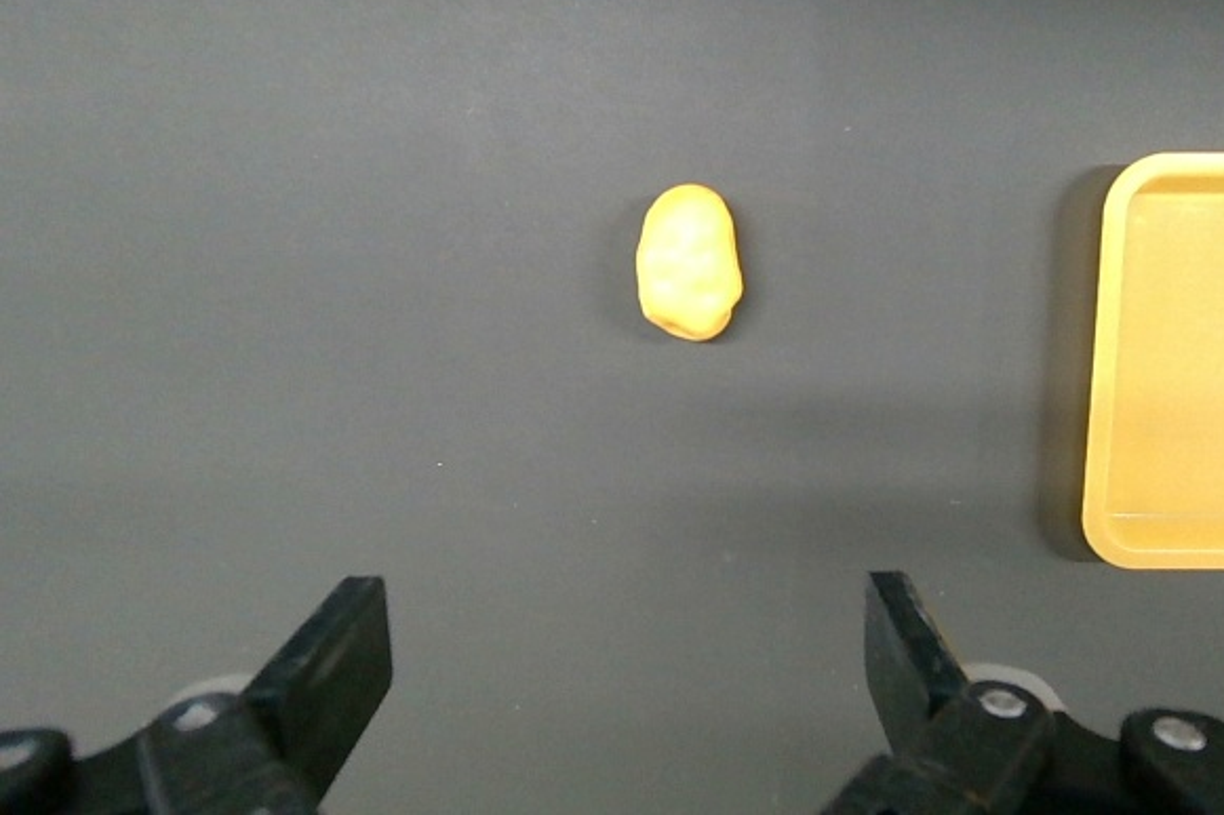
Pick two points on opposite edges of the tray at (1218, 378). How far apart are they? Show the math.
Real span ≈ 26.2 cm
Opposite edges: (1215, 154), (1215, 567)
Span in pixels = 567 − 154 = 413 px
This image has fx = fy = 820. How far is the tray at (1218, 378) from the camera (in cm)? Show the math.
Depth = focal length × real span / span in pixels = 820 × 26.2 / 413 = 52.0 cm
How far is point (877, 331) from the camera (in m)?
0.53
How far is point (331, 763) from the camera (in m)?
0.12
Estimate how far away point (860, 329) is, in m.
0.53
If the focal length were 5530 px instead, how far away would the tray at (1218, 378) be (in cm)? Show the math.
Depth = focal length × real span / span in pixels = 5530 × 26.2 / 413 = 350.8 cm
